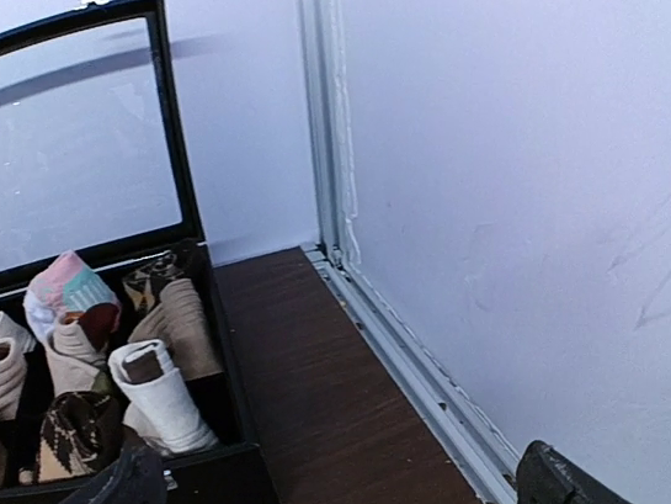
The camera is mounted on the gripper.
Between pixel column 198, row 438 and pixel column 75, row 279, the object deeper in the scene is pixel column 75, row 279.
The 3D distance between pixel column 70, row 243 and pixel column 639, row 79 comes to 46.5 cm.
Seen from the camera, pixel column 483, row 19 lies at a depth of 22.1 cm.
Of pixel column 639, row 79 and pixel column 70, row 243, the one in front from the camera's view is pixel column 639, row 79.
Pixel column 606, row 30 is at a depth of 14.7 cm.
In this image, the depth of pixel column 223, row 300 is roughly 43.8 cm.
